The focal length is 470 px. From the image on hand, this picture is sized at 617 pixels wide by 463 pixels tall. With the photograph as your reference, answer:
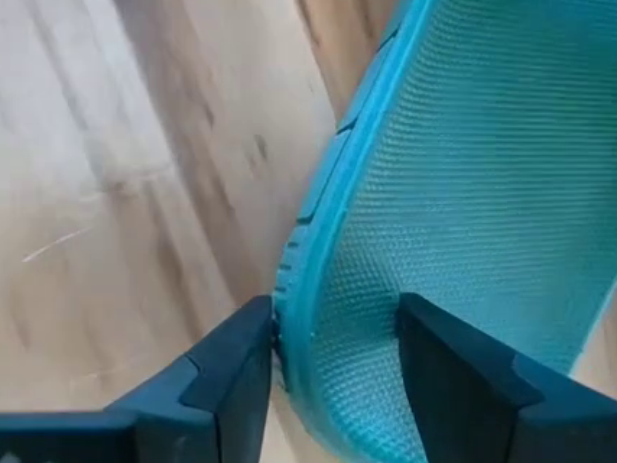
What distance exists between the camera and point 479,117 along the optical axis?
0.393 feet

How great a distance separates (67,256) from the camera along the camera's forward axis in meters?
0.10

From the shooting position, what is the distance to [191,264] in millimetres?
114

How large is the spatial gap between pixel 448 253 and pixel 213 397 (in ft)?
0.26

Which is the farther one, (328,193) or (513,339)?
(513,339)

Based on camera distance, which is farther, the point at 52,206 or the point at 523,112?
the point at 523,112

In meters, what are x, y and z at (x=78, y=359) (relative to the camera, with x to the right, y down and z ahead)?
(-0.053, 0.029, 0.106)

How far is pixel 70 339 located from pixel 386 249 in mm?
76

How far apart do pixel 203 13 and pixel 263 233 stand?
0.06 meters

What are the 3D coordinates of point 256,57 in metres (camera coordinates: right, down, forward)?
(-0.013, -0.044, 0.119)

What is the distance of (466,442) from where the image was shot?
0.07m

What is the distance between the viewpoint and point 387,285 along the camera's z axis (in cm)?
11.1

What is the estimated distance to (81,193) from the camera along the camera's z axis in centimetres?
10.6

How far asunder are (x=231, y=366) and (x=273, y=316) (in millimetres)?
26

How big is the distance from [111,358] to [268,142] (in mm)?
64

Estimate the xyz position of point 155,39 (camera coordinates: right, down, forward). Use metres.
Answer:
(-0.037, -0.046, 0.111)

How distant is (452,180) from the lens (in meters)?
0.12

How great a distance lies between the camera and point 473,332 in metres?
0.09

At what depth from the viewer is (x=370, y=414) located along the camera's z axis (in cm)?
10.8

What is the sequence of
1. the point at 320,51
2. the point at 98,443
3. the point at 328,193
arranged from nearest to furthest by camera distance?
the point at 98,443, the point at 328,193, the point at 320,51

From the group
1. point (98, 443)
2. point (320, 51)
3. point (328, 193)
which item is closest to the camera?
point (98, 443)

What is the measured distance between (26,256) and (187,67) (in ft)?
0.19

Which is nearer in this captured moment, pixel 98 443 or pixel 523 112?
pixel 98 443
